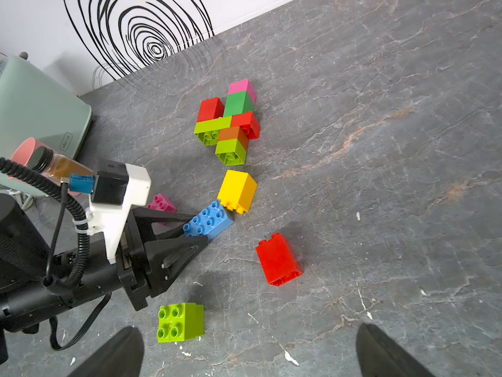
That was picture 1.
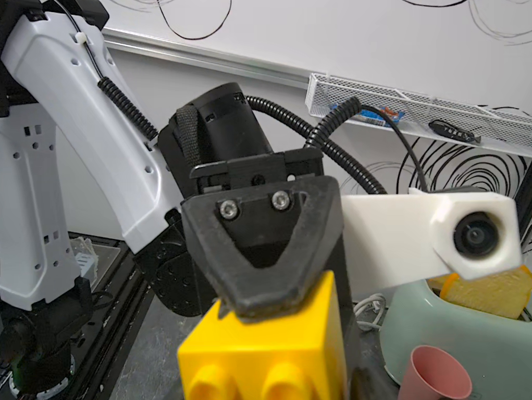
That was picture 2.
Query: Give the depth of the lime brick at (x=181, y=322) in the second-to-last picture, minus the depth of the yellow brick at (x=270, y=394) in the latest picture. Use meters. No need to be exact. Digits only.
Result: 0.16
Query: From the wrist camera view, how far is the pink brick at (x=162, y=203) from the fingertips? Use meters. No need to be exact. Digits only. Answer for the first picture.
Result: 0.29
